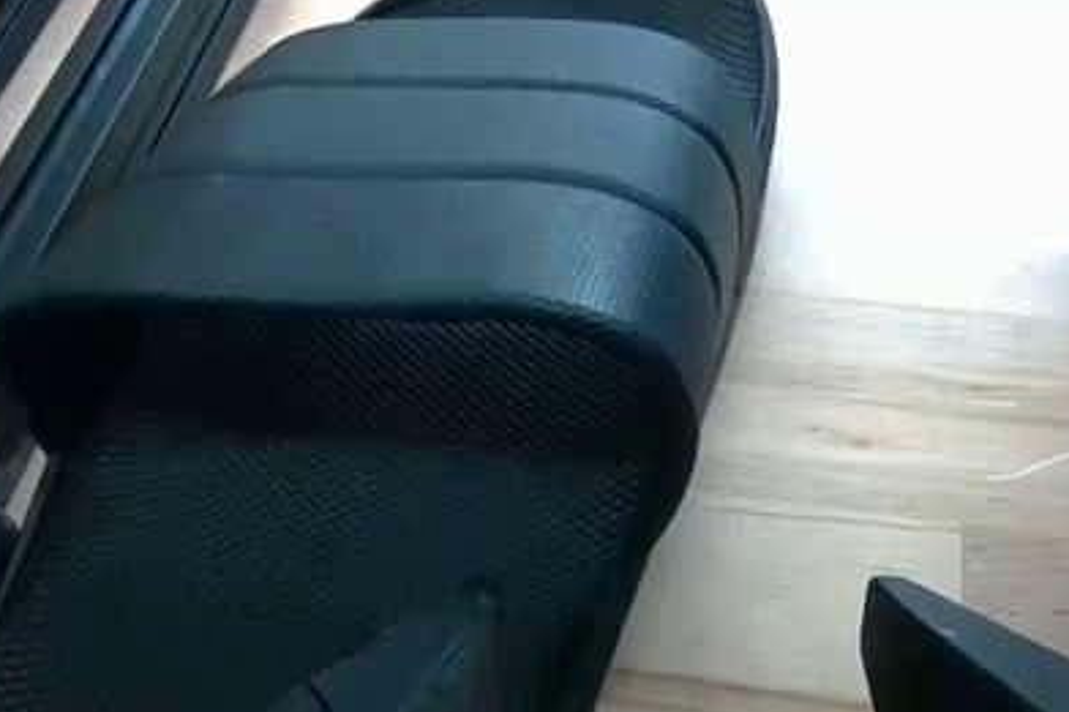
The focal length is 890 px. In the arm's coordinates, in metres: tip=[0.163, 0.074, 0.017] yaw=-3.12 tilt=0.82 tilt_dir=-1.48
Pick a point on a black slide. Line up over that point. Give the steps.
Black slide: pixel (358, 347)
Spot straight below the gripper: (700, 688)
Gap right in the picture ≈ -0.046 m
Gap up in the picture ≈ 0.036 m
Picture right, in the arm's axes = (cos(yaw), sin(yaw)) = (cos(-3.12), sin(-3.12)) = (-1.000, -0.022)
Picture up, in the arm's axes = (-sin(yaw), cos(yaw)) = (0.022, -1.000)
Move = gap right × picture right + gap up × picture up = -0.046 × (-1.000, -0.022) + 0.036 × (0.022, -1.000) = (0.047, -0.035) m
Goal = tip + move = (0.163, 0.074) + (0.047, -0.035) = (0.210, 0.039) m
Distance to move = √(0.047² + (-0.035)²) = 0.059 m
Lined up before the move (within 0.02 m)? 0.059 ≥ 0.02, so no
